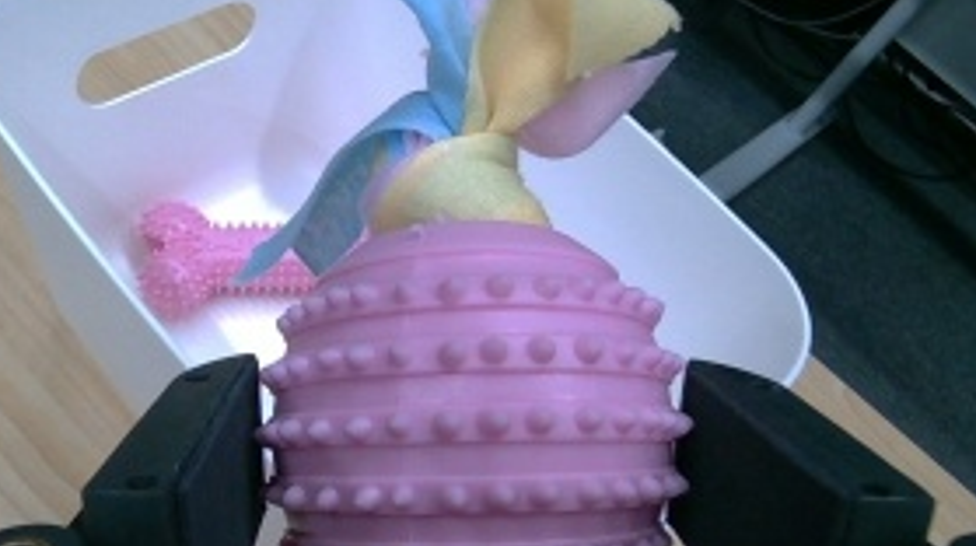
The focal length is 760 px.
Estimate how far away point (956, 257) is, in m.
1.51
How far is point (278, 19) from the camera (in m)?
0.33
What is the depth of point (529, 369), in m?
0.08
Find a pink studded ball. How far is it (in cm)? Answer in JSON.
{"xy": [474, 428], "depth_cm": 7.8}
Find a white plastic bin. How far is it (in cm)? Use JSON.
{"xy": [222, 138], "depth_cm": 36.5}
